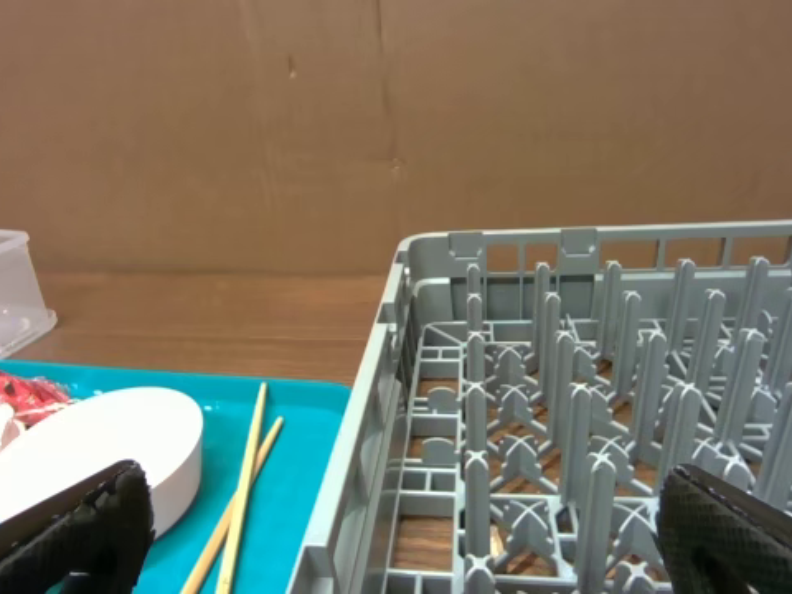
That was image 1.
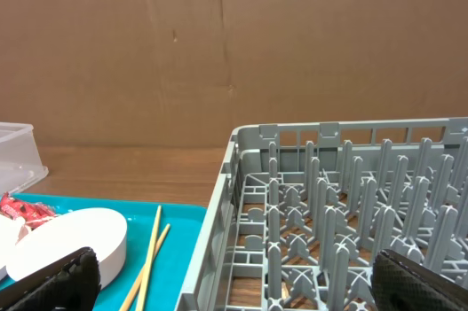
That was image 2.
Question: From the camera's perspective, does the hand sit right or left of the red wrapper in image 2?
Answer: right

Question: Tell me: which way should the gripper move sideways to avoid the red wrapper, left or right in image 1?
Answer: right

